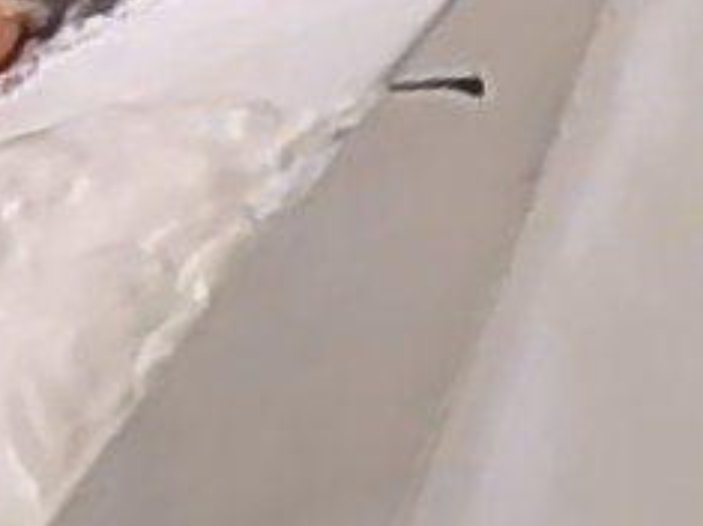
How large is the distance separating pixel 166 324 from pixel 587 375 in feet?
3.78

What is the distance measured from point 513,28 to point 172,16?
102.5cm

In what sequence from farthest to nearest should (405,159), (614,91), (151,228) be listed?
(405,159), (614,91), (151,228)

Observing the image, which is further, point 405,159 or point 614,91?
point 405,159

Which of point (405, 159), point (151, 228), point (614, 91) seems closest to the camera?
point (151, 228)

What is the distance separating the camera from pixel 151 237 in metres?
0.25

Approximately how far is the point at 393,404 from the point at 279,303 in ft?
0.65

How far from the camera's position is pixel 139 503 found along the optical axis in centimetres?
198.1

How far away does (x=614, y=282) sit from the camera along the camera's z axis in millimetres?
1336

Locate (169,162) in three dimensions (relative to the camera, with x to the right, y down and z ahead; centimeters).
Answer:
(-2.2, -1.2, 25.8)

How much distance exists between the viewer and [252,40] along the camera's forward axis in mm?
288

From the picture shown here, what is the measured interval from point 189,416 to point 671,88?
743mm

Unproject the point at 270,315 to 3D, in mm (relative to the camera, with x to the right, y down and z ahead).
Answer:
(-62, 40, 1675)

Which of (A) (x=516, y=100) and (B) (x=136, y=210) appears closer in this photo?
(B) (x=136, y=210)

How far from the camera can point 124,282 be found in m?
0.24

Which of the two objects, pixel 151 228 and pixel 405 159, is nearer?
pixel 151 228

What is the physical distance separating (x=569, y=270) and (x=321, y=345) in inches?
14.63

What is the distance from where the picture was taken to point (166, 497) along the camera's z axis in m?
1.98

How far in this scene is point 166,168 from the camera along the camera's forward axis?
0.843 feet

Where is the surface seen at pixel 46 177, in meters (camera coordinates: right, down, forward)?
(-0.037, -0.010, 0.260)

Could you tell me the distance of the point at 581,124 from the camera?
1.34 m

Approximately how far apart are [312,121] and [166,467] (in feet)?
5.51

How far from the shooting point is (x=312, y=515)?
6.490ft
